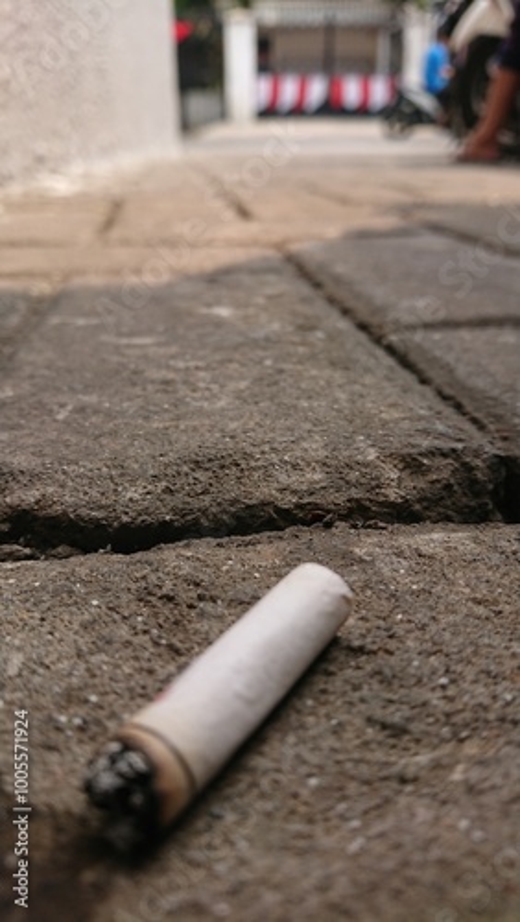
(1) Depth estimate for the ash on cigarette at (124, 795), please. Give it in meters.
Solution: 0.096 m.
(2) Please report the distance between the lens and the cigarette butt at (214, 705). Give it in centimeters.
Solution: 9.7 cm.
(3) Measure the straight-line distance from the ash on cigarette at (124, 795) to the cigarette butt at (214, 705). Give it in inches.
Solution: 0.3 in.
